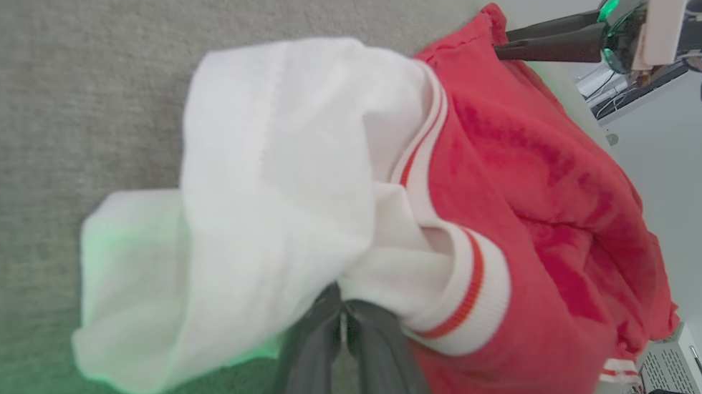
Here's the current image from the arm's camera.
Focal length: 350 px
### Let me know the depth of the surface at <64, 48>.
1: 0.685 m
2: 0.082 m
3: 0.338 m
4: 0.167 m
2

### Let me know the depth of the surface at <66, 46>.
1: 0.040 m
2: 0.083 m
3: 0.171 m
2

### Let me know the depth of the surface at <40, 382>.
1: 0.042 m
2: 0.060 m
2

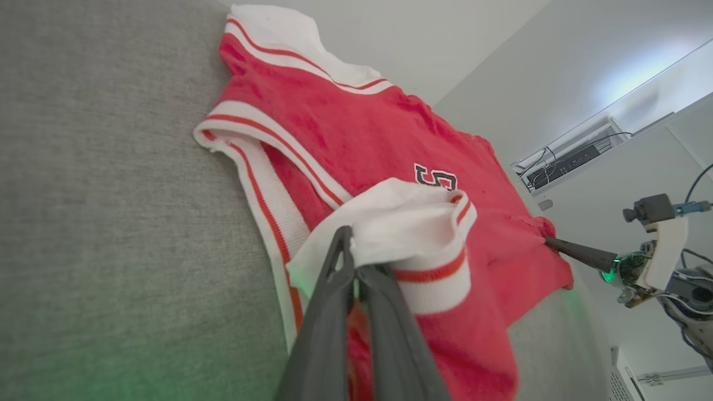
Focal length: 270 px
### Let me know the depth of the surface at <256, 32>.
1: 0.091 m
2: 0.063 m
3: 0.131 m
4: 0.190 m
4

### Let me know the depth of the surface at <257, 305>.
1: 0.066 m
2: 0.327 m
3: 0.112 m
4: 0.192 m
3

### Let me know the depth of the surface at <281, 116>.
1: 1.675 m
2: 0.784 m
3: 0.367 m
4: 0.172 m
4

